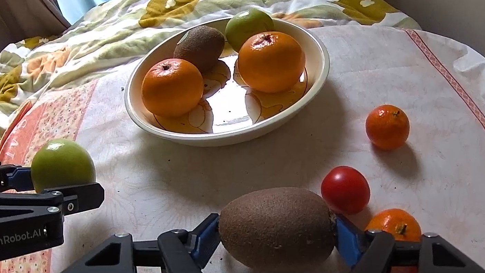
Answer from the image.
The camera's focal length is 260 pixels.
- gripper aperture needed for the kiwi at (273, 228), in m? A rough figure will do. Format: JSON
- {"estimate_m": 0.05}
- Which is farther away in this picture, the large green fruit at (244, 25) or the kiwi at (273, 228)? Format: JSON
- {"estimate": "large green fruit"}
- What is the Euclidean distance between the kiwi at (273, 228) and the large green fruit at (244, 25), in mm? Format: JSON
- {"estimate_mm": 213}
